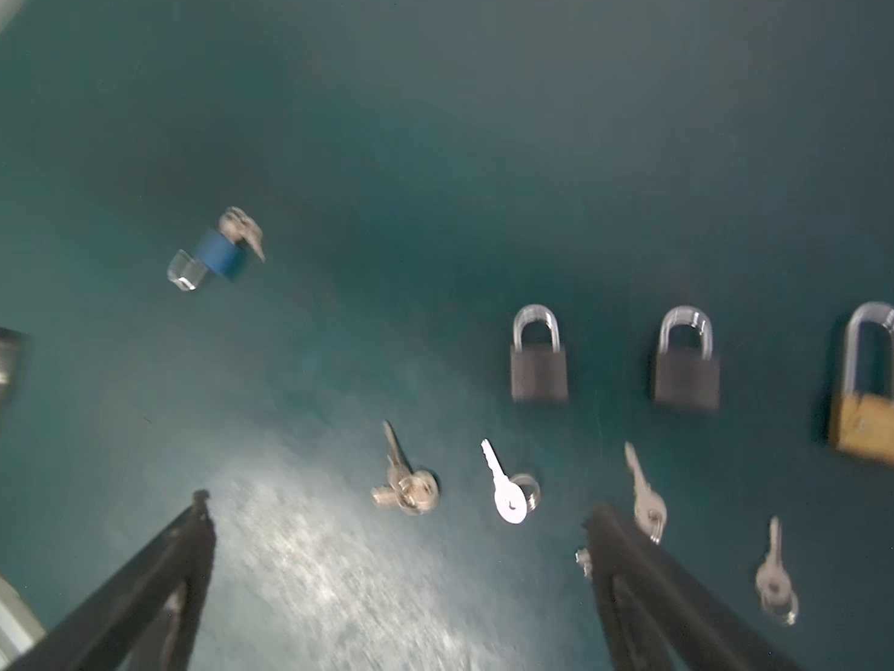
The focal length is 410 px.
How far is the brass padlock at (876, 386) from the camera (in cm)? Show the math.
True size: about 8.0 cm
Endpoints: (870, 460), (884, 302)
Apparent size = sqrt((884 - 870)^2 + (460 - 302)^2) = 159 px
Distance from the camera = focal length * true size / apparent size = 410 * 8.0 / 159 = 20.6 cm
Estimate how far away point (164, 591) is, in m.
0.075
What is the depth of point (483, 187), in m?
0.287
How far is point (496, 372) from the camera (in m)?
0.253
